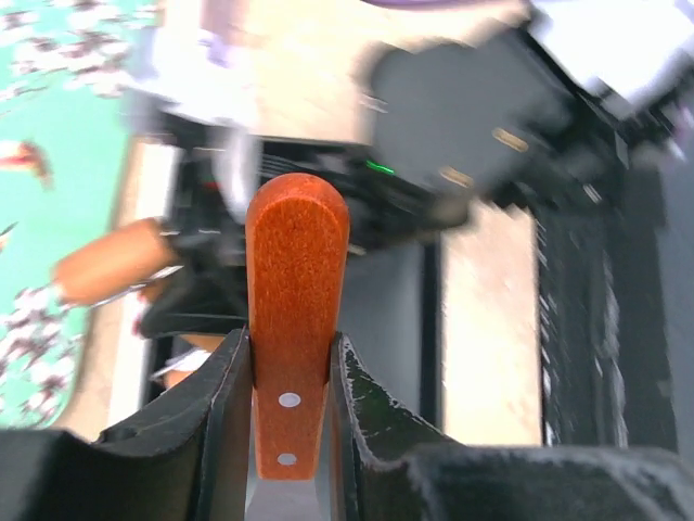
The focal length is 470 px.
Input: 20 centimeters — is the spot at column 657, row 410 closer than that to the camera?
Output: no
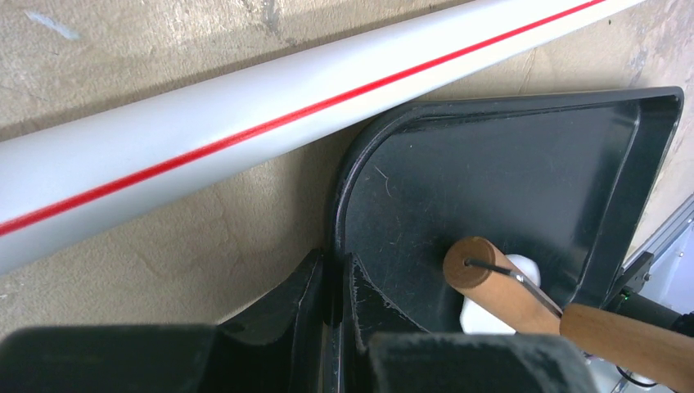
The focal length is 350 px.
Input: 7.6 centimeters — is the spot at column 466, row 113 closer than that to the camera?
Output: no
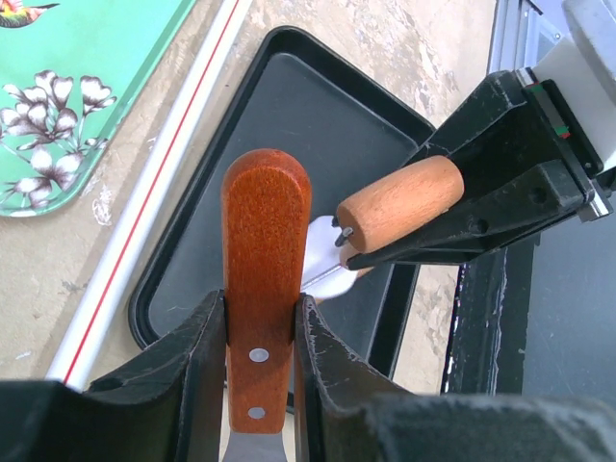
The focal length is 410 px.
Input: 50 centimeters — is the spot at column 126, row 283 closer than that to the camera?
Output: yes
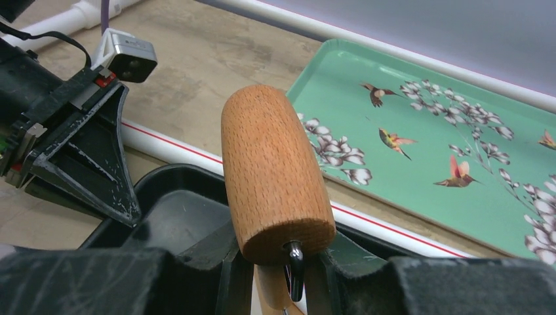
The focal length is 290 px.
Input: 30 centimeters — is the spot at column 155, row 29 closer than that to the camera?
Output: no
